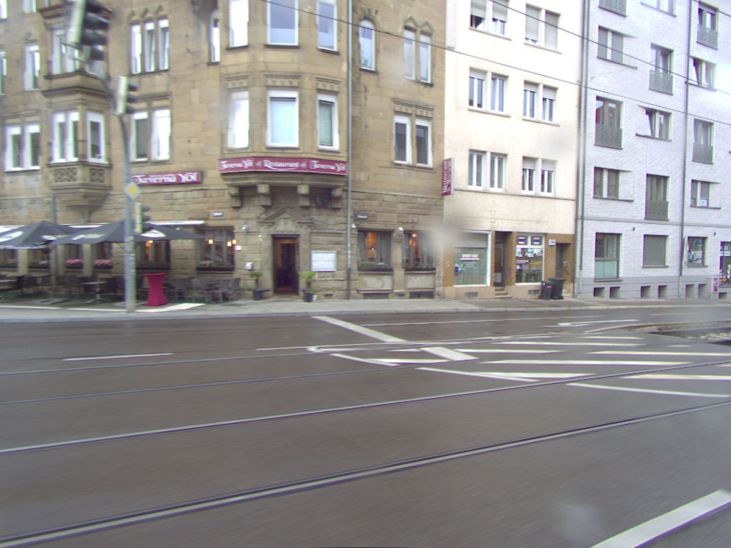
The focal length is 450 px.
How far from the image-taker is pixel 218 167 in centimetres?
1656

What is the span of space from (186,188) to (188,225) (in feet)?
4.76

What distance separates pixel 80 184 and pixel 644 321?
70.2 feet

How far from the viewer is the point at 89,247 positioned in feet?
65.6

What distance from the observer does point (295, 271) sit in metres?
18.1

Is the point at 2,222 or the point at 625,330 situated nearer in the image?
the point at 625,330

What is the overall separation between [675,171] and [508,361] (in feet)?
88.3

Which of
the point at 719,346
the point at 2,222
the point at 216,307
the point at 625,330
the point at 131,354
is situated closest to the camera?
the point at 131,354

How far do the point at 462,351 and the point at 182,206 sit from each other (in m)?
14.3

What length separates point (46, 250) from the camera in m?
20.4

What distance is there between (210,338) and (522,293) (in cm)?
1725

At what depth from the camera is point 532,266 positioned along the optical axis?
2322cm

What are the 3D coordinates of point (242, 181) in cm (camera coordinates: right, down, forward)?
(-462, -338, 1698)

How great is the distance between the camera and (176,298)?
1605 centimetres

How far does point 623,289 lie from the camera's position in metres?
25.7

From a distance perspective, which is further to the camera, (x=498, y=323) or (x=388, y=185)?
(x=388, y=185)

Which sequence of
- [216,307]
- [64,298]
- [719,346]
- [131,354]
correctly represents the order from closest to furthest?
[131,354] < [719,346] < [216,307] < [64,298]

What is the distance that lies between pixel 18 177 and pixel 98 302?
10.7 m

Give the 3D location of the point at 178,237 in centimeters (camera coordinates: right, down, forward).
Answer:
(-768, -143, 1844)

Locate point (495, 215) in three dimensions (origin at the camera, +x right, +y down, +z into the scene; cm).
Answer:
(619, -267, 2154)

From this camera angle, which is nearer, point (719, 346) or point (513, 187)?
point (719, 346)

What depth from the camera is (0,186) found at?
21.2 m

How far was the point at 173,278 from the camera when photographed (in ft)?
54.4
